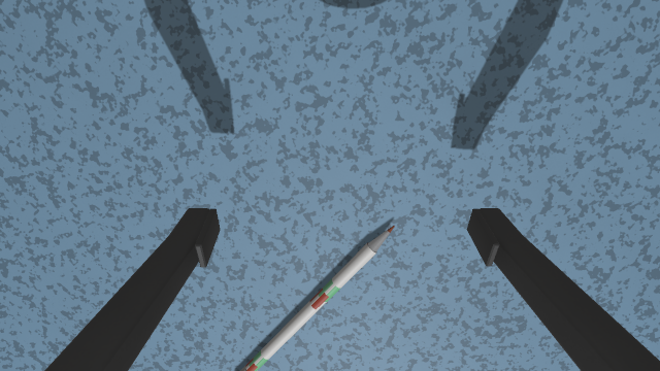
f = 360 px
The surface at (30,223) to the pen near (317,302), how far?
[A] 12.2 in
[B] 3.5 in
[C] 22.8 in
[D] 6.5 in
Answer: [D] 6.5 in
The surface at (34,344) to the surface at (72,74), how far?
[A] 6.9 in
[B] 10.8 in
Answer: [A] 6.9 in
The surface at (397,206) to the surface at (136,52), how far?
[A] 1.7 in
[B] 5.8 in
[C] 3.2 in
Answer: [B] 5.8 in
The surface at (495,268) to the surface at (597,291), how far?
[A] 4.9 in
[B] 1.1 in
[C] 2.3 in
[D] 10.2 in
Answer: [C] 2.3 in
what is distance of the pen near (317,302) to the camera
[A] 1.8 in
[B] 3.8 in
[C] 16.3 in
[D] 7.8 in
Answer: [D] 7.8 in
